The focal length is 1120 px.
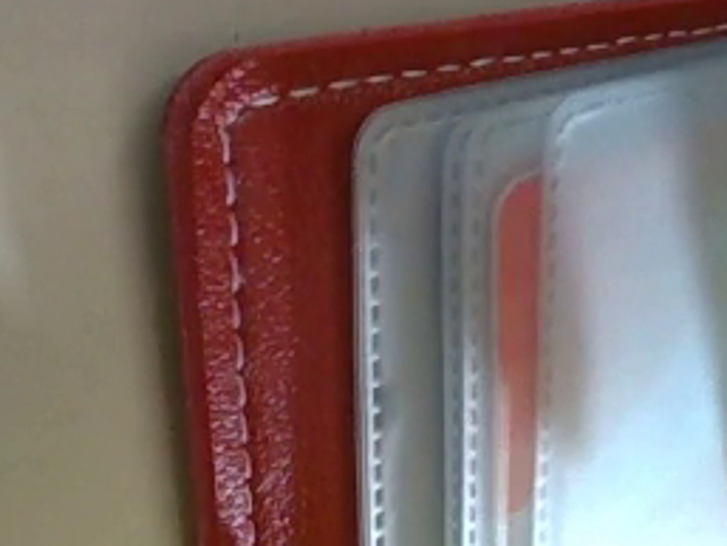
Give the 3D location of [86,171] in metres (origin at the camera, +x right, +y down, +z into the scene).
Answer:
(-0.018, -0.007, 0.072)

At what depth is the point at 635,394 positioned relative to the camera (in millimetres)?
96

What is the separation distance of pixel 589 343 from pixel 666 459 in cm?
1.8

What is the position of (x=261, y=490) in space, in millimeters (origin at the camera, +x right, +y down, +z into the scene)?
(-7, 16, 80)

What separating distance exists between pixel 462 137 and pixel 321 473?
0.087 ft

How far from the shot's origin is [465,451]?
0.286 feet

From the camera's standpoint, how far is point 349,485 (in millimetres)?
83

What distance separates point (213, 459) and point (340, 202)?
21mm

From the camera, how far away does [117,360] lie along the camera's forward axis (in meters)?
0.077

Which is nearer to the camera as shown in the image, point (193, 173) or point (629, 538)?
point (193, 173)

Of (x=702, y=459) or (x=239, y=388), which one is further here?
(x=702, y=459)

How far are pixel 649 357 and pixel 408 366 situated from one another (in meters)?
0.025

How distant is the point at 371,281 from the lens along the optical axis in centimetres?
7.9

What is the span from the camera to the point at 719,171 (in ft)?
0.313

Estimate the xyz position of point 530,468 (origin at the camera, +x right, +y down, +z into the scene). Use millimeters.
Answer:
(14, 16, 91)

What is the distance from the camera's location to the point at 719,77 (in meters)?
0.093

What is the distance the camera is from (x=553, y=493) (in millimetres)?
94

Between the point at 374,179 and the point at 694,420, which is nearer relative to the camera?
the point at 374,179

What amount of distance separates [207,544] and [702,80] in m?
0.054

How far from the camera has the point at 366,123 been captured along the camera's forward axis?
2.98 inches
